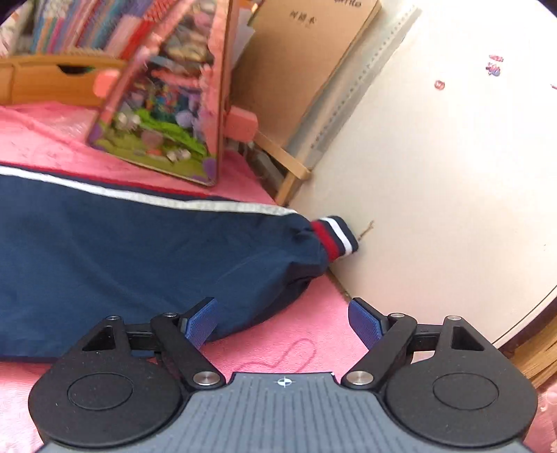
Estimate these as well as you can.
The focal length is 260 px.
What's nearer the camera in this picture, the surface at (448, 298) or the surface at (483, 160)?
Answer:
The surface at (483, 160).
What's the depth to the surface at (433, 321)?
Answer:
~0.226 m.
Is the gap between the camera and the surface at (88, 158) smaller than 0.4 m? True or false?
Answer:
True.
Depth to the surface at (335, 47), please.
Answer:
~0.255 m.
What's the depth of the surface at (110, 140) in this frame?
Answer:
~0.238 m.
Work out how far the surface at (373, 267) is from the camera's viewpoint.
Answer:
~0.273 m.
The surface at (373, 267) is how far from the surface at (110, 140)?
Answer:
~0.332 m.
